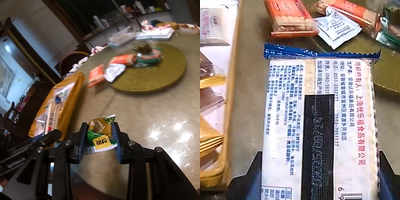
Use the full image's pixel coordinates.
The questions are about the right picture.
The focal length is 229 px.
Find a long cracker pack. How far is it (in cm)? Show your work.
Location: (319, 128)
Endpoints: (262, 158), (377, 163)
Size in pixels = √((377 - 262)² + (163 - 158)²) = 115 px
Actual size ≈ 5.4 cm
Distance = focal length · actual size / size in pixels = 229 · 5.4 / 115 = 10.8 cm
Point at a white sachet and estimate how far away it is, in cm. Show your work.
Location: (338, 29)
Endpoints: (325, 16), (348, 40)
Size in pixels = √((348 - 325)² + (40 - 16)²) = 33 px
Actual size ≈ 5.1 cm
Distance = focal length · actual size / size in pixels = 229 · 5.1 / 33 = 35.4 cm
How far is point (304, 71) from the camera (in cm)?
12.3
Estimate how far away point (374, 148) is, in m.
0.10
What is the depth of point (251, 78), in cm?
28.4
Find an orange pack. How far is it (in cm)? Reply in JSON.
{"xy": [288, 15], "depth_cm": 31.0}
